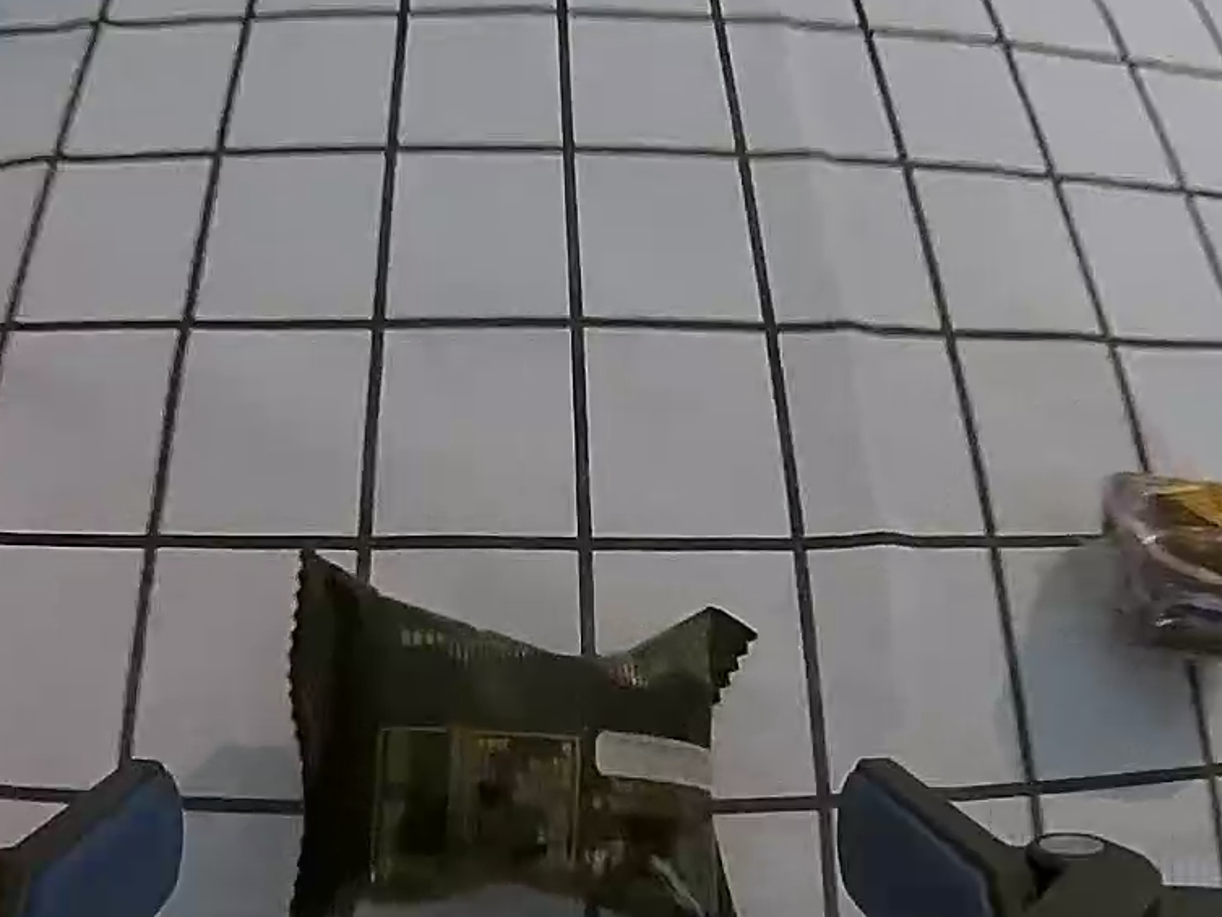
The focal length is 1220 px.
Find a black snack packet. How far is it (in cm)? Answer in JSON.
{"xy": [464, 757], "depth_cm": 15.9}
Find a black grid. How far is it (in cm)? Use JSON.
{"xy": [41, 552], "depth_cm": 20.6}
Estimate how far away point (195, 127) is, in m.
0.256
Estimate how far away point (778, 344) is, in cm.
23.1
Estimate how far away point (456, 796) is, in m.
0.157
